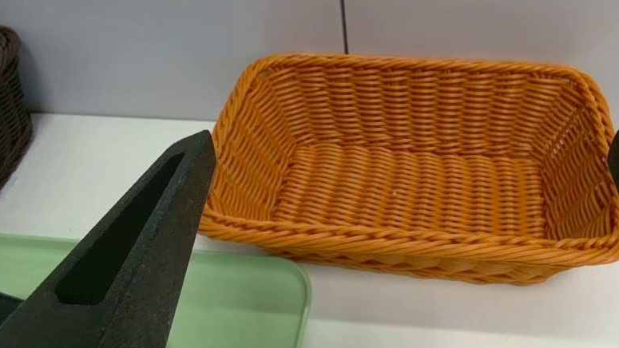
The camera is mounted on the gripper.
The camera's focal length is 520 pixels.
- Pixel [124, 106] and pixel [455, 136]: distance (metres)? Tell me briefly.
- approx 0.344 m
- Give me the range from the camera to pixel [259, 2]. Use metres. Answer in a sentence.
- Its depth is about 0.441 m.
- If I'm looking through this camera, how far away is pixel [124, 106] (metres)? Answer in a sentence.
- I'd estimate 0.567 m.
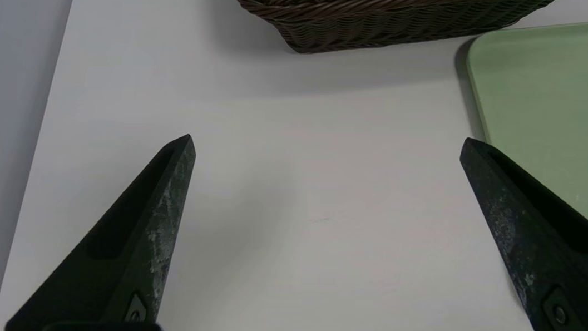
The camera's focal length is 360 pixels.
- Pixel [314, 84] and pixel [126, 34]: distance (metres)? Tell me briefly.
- approx 0.224 m
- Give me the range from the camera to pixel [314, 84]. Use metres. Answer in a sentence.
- Its depth is about 0.352 m.
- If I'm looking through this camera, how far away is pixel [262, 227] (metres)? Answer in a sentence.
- I'd estimate 0.306 m.
